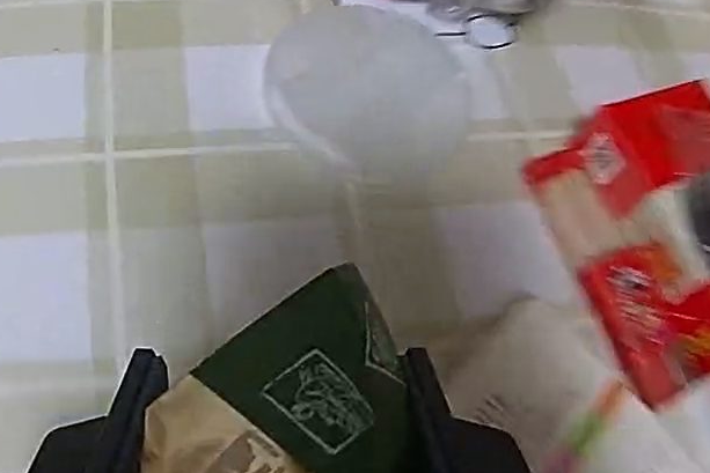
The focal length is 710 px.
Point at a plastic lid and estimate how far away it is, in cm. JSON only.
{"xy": [367, 89], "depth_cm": 21.7}
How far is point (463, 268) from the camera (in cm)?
19.1
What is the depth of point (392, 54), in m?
0.22
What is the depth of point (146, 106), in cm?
20.4
